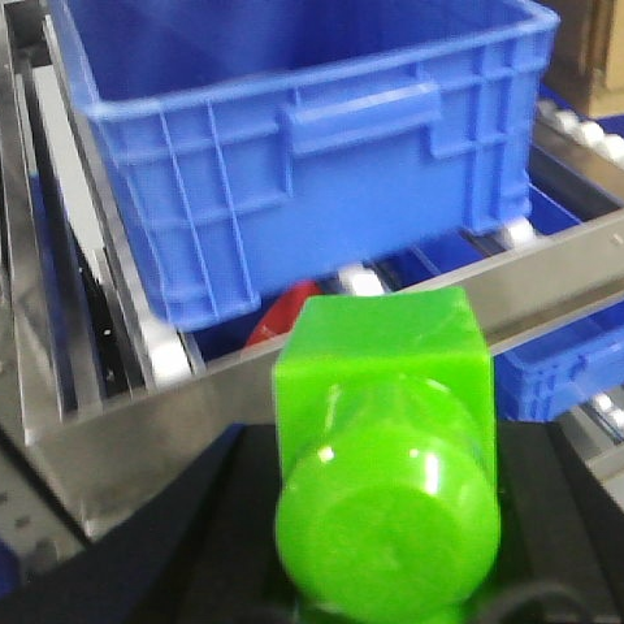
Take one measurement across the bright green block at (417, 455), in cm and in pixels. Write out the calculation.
Real span ≈ 3.3 cm
Edge pixels: (280, 458), (497, 454)
Span in pixels = sqrt((497 - 280)^2 + (458 - 454)^2) = 217 px
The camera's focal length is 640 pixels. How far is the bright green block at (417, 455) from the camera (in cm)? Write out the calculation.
Depth = focal length * real span / span in pixels = 640 * 3.3 / 217 = 9.7 cm
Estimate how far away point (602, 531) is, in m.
0.083
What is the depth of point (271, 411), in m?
0.474
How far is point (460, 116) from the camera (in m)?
0.477
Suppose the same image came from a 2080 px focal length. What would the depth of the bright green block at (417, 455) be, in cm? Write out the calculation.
Depth = focal length * real span / span in pixels = 2080 * 3.3 / 217 = 31.6 cm
